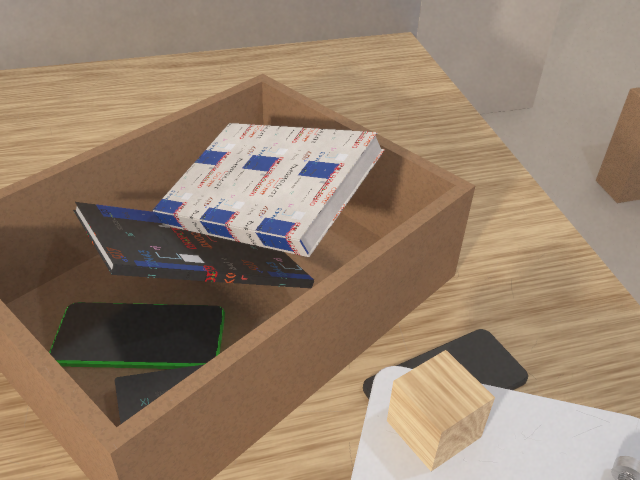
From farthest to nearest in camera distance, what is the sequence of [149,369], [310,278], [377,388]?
[310,278] → [149,369] → [377,388]

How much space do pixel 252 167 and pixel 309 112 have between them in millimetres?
147

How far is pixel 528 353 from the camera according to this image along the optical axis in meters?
0.64

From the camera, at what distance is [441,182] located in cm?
64.9

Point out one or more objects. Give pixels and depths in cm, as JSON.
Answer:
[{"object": "block", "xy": [439, 409], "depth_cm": 39.6}]

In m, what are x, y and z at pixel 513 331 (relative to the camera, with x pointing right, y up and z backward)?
(0.191, -0.090, -0.661)

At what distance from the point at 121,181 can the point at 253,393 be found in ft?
0.97

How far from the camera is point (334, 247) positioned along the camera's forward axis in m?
0.74

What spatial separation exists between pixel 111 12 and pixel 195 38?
132 millimetres

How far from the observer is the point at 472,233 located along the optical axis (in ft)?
2.53

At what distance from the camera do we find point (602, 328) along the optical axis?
2.190 ft

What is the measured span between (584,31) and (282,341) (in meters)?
2.63

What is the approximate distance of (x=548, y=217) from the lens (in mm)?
796

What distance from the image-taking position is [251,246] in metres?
0.68

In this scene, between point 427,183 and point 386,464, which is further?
point 427,183

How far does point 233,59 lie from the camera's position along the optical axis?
107.0 cm

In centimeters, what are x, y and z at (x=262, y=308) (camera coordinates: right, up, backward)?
(-5.7, -6.8, -67.0)

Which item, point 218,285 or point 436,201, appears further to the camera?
point 218,285
